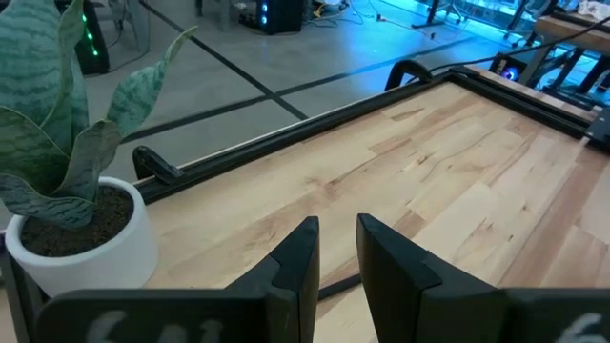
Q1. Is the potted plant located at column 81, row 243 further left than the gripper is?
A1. yes

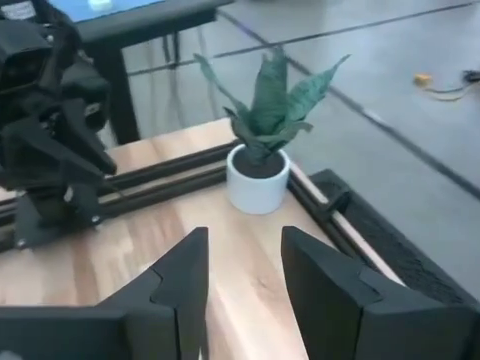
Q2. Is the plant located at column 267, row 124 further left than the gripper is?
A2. no

